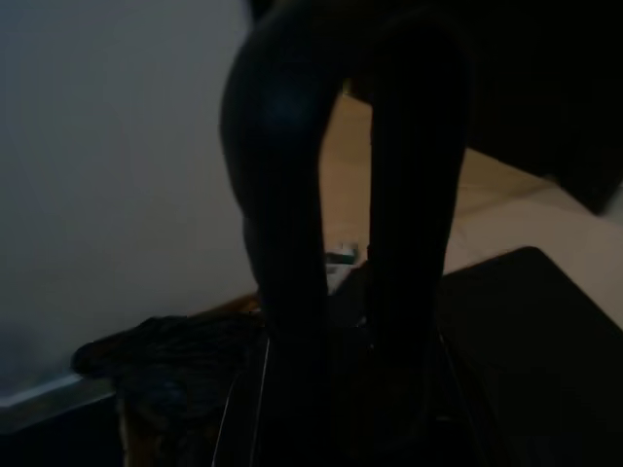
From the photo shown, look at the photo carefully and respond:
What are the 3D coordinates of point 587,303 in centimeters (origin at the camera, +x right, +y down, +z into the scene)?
(53.1, 14.2, 75.6)

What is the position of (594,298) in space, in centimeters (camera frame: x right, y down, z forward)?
(55.1, 13.4, 76.5)

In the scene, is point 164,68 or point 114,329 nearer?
point 164,68

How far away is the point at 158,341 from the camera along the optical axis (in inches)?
23.63

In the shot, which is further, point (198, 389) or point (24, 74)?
point (198, 389)

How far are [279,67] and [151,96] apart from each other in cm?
42.9

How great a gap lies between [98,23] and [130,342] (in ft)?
1.45

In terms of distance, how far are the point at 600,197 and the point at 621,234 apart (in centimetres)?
10.8

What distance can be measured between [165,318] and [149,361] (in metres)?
0.07

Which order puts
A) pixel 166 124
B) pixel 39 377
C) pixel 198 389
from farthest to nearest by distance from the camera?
pixel 39 377 → pixel 198 389 → pixel 166 124

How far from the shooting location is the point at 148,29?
38.4 centimetres

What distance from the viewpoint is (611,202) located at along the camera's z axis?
2.949 feet

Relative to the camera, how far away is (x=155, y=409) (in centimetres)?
54.4

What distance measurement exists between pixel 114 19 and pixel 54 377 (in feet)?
1.97

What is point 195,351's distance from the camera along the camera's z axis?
58.9cm

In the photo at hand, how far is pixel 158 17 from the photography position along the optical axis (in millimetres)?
380

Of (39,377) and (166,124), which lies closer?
(166,124)

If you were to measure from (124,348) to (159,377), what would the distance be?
0.270ft

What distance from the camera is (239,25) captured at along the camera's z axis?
41.0 cm

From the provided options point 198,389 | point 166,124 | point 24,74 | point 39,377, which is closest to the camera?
point 24,74

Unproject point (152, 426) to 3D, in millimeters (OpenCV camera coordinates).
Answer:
(-219, 272, 542)

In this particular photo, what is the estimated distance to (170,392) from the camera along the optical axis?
55.0 cm

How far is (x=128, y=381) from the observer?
21.87 inches
